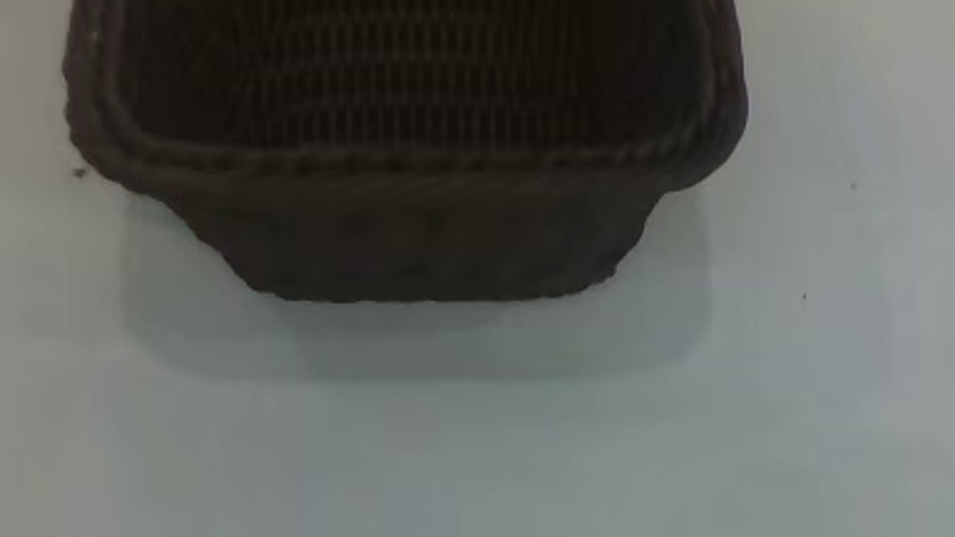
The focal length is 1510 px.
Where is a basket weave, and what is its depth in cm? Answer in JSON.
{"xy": [404, 75], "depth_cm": 54.4}
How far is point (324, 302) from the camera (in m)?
0.513
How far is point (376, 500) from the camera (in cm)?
48.0
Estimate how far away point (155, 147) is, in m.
0.397
